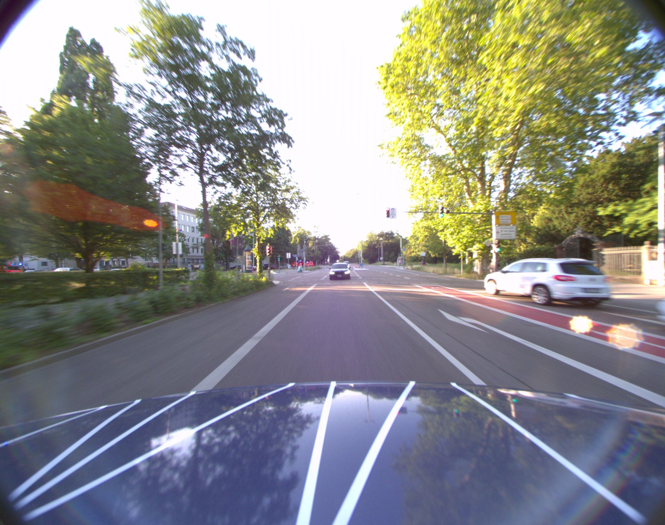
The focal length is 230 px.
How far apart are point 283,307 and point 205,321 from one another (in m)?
2.73

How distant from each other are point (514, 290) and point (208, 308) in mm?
12032

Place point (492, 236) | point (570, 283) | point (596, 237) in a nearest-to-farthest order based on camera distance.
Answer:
point (570, 283), point (492, 236), point (596, 237)

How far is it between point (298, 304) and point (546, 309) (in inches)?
349

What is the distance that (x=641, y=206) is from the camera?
42.7 ft

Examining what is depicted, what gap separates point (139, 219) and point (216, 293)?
803 cm

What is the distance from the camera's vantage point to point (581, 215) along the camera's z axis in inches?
1180

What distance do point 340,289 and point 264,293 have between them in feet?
14.5

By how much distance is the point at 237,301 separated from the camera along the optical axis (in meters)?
11.1

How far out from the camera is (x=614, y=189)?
27.1 m

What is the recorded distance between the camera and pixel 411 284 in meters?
16.5

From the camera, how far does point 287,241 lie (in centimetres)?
6358

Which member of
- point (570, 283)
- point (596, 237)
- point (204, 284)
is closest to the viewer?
point (570, 283)

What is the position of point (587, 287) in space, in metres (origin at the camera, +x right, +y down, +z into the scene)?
(7.91, 0.71, 7.28)

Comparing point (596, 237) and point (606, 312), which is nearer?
point (606, 312)

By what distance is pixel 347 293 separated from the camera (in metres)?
12.1

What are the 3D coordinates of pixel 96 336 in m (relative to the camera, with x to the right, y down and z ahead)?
(-5.31, 1.60, 5.23)

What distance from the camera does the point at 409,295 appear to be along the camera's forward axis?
11.1 meters

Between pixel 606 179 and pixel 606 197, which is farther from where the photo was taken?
pixel 606 197

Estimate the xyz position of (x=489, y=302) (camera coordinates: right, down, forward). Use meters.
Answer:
(6.21, 1.50, 9.33)

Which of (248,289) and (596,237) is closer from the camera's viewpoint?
(248,289)

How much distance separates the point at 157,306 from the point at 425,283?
1600cm

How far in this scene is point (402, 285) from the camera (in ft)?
51.1
